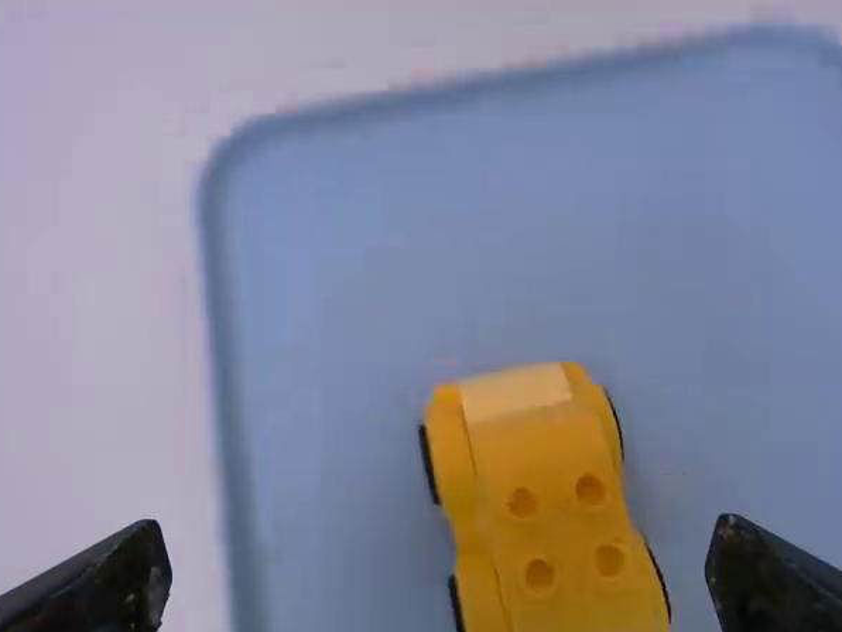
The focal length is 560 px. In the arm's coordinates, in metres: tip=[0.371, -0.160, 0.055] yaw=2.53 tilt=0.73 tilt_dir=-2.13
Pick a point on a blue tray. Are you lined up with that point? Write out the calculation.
Blue tray: pixel (321, 296)
Spot straight below the gripper: (451, 530)
Error right in the image ≈ -0.049 m
Error up in the image ≈ 0.083 m
Image right, in the arm's axes = (cos(yaw), sin(yaw)) = (cos(2.53), sin(2.53)) = (-0.819, 0.574)
Image up, in the arm's axes = (-sin(yaw), cos(yaw)) = (-0.574, -0.819)
Move = error right × image right + error up × image up = -0.049 × (-0.819, 0.574) + 0.083 × (-0.574, -0.819) = (-0.008, -0.096) m
New position = tip + move = (0.371, -0.160) + (-0.008, -0.096) = (0.363, -0.256) m
Distance to move = √((-0.008)² + (-0.096)²) = 0.096 m
Lined up (within 0.02 m)? 0.096 ≥ 0.02, so no
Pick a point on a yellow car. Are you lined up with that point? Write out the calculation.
Yellow car: pixel (557, 488)
Spot straight below the gripper: (451, 530)
Error right in the image ≈ 0.026 m
Error up in the image ≈ 0.011 m
Image right, in the arm's axes = (cos(yaw), sin(yaw)) = (cos(2.53), sin(2.53)) = (-0.819, 0.574)
Image up, in the arm's axes = (-sin(yaw), cos(yaw)) = (-0.574, -0.819)
Move = error right × image right + error up × image up = 0.026 × (-0.819, 0.574) + 0.011 × (-0.574, -0.819) = (-0.028, 0.006) m
New position = tip + move = (0.371, -0.160) + (-0.028, 0.006) = (0.343, -0.154) m
Distance to move = √((-0.028)² + 0.006²) = 0.029 m
Lined up (within 0.02 m)? 0.029 ≥ 0.02, so no
